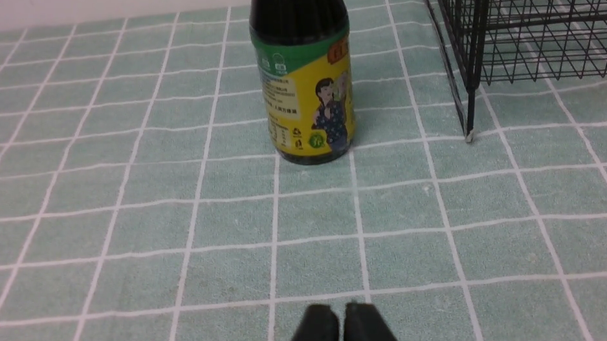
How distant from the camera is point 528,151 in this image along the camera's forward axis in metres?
0.361

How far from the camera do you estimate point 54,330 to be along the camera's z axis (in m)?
0.293

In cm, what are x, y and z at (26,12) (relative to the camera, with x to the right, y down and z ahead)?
(-25.9, -14.8, 57.0)

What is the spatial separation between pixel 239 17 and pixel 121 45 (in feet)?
0.354

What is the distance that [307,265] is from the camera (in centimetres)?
30.8

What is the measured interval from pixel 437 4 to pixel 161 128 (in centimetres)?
27.2

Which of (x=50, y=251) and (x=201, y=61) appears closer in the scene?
(x=50, y=251)

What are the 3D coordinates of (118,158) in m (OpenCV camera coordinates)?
(-0.124, -0.008, 0.400)

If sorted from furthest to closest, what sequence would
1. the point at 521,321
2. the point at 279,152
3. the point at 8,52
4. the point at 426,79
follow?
the point at 8,52, the point at 426,79, the point at 279,152, the point at 521,321

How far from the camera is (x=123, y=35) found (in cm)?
54.2

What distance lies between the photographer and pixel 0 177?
1.301ft

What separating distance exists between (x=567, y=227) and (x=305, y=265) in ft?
0.469

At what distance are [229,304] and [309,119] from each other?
12.1cm

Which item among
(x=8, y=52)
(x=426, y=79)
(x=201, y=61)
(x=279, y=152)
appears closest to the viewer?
(x=279, y=152)

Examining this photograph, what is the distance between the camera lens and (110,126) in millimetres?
430

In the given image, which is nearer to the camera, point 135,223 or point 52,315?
point 52,315

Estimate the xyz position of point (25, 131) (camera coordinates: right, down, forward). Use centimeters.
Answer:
(-20.1, -2.8, 43.7)

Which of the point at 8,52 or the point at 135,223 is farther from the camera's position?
the point at 8,52

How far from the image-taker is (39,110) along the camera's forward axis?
457 mm

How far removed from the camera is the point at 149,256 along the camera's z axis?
12.84 inches

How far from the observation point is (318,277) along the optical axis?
0.301 m

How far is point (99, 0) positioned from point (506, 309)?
1.525 feet
